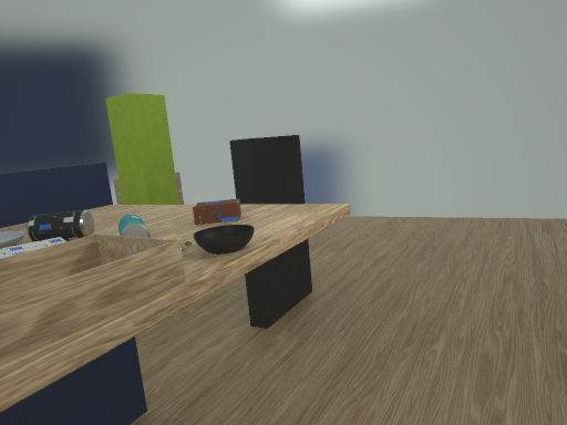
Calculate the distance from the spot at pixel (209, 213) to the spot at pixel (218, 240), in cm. 32.6 centimeters
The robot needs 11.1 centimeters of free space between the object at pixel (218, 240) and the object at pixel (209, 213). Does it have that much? yes
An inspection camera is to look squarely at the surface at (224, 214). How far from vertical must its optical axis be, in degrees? 90 deg
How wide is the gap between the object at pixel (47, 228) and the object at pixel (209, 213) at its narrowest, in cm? 23.2 centimeters
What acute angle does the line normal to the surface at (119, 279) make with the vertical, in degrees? 90 deg
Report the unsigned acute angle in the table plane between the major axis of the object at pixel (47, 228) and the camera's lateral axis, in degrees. 3 deg
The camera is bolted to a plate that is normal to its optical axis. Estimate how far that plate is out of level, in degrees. 80 deg
